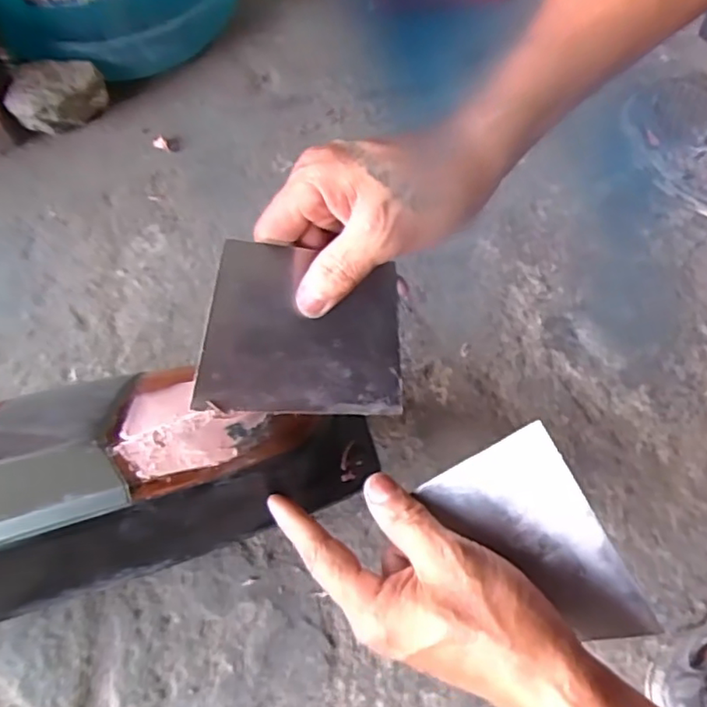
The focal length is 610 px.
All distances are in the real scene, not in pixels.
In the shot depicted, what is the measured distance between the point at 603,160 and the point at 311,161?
40.3 centimetres

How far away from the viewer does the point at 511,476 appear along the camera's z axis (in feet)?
1.016

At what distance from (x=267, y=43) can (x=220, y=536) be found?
0.540 meters

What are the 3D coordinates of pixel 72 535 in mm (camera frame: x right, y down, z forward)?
(-149, 97, 324)

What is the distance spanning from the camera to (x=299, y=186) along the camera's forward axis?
307 mm

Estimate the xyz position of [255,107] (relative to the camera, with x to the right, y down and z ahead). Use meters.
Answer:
(-0.100, -0.250, 0.620)

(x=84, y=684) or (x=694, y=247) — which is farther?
(x=694, y=247)

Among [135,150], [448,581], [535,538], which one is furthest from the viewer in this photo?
[135,150]

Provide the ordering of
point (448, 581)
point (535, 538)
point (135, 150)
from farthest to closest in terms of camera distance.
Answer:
point (135, 150)
point (535, 538)
point (448, 581)

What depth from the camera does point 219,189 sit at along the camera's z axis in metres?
0.576

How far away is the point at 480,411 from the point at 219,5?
48.9 centimetres

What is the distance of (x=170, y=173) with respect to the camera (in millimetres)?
581

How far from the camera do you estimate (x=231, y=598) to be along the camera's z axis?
1.385 ft

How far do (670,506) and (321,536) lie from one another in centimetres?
28.2

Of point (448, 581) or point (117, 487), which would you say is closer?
point (448, 581)

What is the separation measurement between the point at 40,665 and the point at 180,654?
0.299ft

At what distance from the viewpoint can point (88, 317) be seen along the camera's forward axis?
1.695ft

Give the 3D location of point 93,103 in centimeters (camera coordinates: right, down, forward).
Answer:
(-25.3, -24.3, 59.2)

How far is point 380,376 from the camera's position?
1.171 ft

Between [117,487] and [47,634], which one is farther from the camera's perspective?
[47,634]

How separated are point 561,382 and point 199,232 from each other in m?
0.341

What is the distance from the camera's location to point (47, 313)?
52.0 cm

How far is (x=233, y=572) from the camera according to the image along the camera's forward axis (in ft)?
1.403
